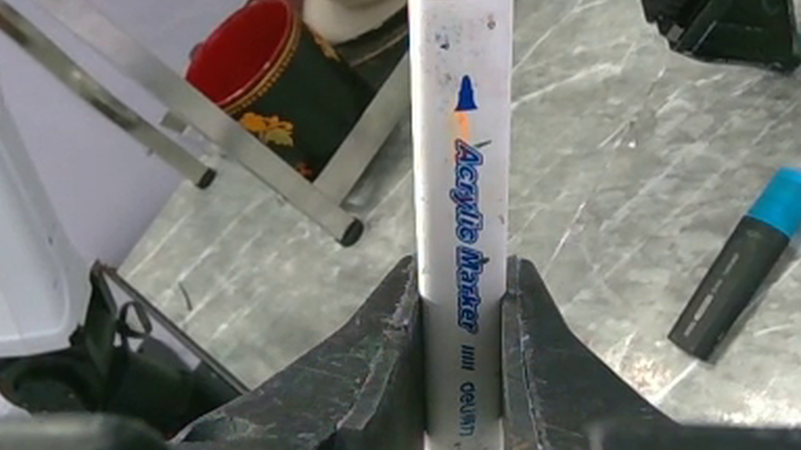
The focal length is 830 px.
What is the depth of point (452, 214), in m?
0.115
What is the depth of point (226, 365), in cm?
62.3
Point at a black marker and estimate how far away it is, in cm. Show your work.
Location: (779, 212)
Opposite edges: (724, 247), (766, 275)
Span in the image = √((766 − 724)² + (275 − 247)²) = 50 px
Actual span ≈ 2.4 cm
Depth = focal length × actual span / span in the image = 830 × 2.4 / 50 = 39.8 cm
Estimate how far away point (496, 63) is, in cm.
10.6
